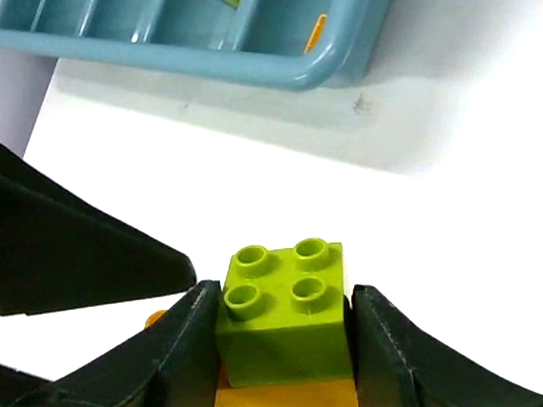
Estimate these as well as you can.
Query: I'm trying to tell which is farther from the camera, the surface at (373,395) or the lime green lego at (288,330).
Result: The lime green lego at (288,330) sits farther back.
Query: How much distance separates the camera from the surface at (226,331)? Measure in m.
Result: About 0.130 m.
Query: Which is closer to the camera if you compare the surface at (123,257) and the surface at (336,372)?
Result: The surface at (336,372) is closest.
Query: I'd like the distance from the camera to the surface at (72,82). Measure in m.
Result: I'd estimate 0.669 m.
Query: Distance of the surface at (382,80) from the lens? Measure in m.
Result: About 0.380 m.
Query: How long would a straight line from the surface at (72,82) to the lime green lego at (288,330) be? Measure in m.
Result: 0.618 m
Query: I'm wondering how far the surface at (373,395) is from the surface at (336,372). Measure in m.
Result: About 0.028 m.
